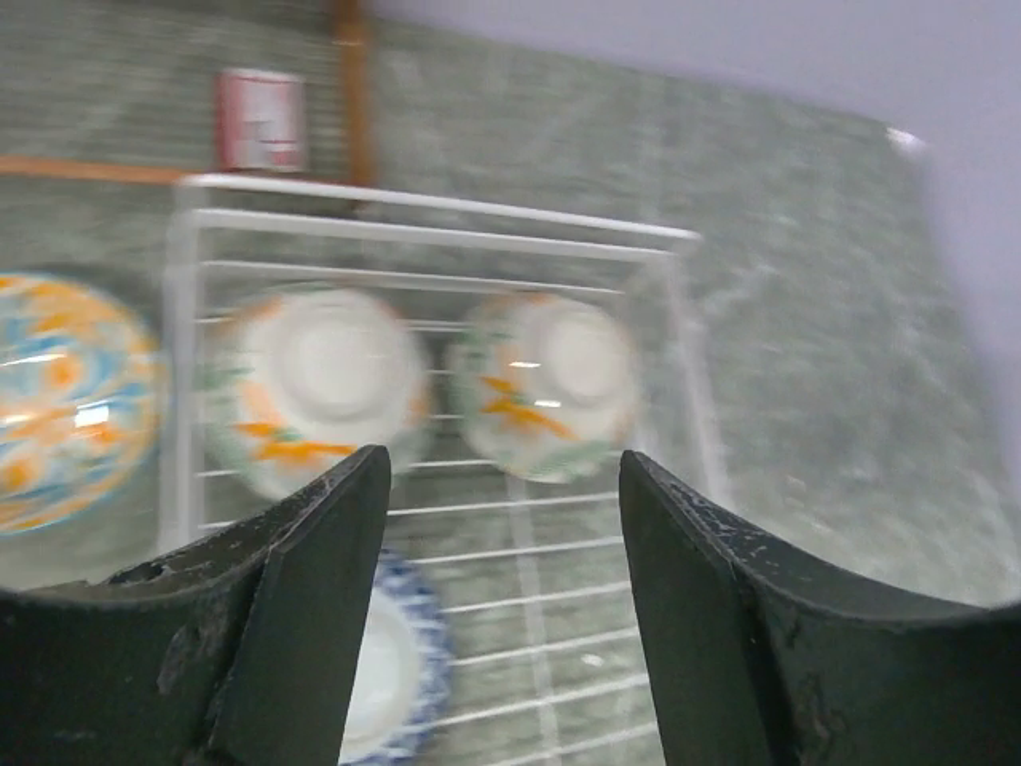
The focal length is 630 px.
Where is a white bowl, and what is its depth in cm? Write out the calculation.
Position in the image: (540, 366)
Edge pixels: (534, 293), (553, 482)
Size in the image = sqrt((553 - 534)^2 + (482 - 293)^2) = 190 px
Real size ≈ 10.9 cm
Distance = focal length * real size / size in the image = 630 * 10.9 / 190 = 36.1 cm
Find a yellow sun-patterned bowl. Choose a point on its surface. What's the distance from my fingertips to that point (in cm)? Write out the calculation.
Where the fingertips would meet: pixel (513, 466), depth ≈ 14.9 cm
Yellow sun-patterned bowl: pixel (83, 375), depth ≈ 32.3 cm
Ahead = object depth - fingertip depth = 32.3 - 14.9 = 17.4 cm
Right of the fingertips ≈ -22.3 cm
Down from the fingertips ≈ -2.5 cm
Distance = sqrt(ahead^2 + right^2 + down^2) = sqrt(17.4^2 + (-22.3)^2 + (-2.5)^2) = 28.4 cm
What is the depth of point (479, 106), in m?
0.489
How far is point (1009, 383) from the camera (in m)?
0.636
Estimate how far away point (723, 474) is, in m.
0.475
